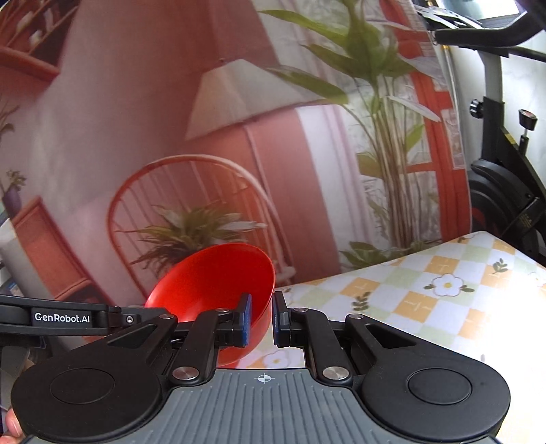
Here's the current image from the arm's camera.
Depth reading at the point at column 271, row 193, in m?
0.541 m
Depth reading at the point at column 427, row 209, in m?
0.529 m
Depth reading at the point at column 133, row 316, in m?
0.159 m
